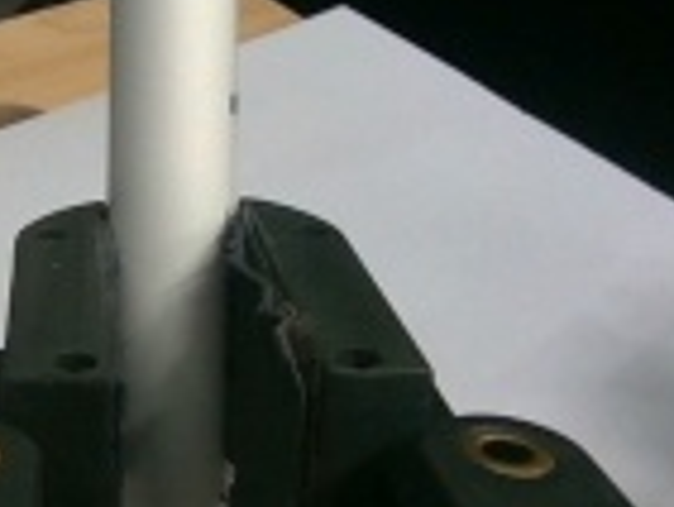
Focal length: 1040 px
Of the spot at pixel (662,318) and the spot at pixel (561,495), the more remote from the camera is the spot at pixel (662,318).
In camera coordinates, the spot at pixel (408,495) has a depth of 3 inches.
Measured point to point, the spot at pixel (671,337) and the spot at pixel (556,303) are 2 inches apart.
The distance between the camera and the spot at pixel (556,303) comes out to 19 inches.
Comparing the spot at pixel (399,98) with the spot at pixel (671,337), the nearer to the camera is the spot at pixel (671,337).
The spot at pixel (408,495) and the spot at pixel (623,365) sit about 16 inches from each other.
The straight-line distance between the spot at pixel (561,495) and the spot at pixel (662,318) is 18 inches.
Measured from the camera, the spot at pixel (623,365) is 18 inches away.
